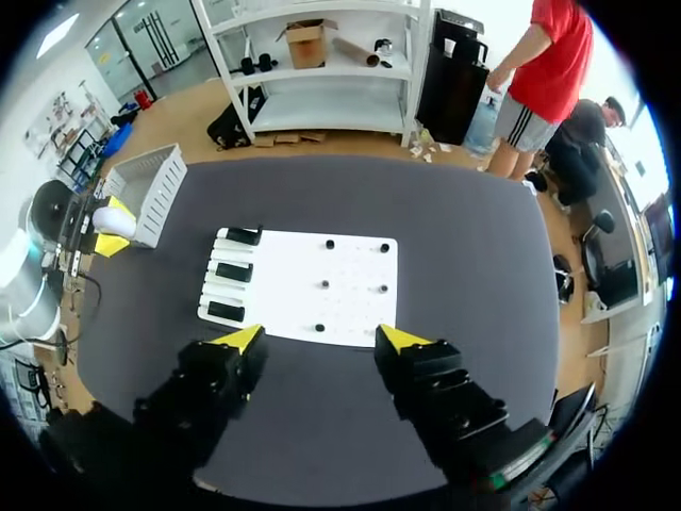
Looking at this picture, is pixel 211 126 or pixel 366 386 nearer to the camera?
pixel 366 386

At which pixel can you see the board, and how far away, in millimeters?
[350, 286], 309 millimeters

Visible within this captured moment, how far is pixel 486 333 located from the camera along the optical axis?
263 millimetres

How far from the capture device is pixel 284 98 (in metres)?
1.52

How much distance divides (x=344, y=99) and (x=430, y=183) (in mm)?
1462

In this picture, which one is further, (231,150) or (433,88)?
(231,150)

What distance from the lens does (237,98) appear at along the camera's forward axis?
1160mm

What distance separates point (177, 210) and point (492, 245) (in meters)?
0.62

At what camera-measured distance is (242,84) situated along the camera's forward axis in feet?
3.42

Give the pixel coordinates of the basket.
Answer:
(149,183)

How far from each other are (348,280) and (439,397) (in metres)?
0.26

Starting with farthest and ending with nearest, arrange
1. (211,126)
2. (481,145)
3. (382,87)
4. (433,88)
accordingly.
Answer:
(211,126) > (382,87) > (481,145) > (433,88)

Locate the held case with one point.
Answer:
[109,219]

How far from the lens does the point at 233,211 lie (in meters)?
0.39

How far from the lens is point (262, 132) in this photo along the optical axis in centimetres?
153.2

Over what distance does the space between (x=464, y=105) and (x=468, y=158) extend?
0.40m

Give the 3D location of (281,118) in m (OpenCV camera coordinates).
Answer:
(-0.330, -0.935, 1.411)

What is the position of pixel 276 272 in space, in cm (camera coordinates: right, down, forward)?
(-7.5, 3.5, 32.6)

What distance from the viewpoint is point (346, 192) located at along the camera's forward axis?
378 mm

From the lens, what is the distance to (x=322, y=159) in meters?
0.41
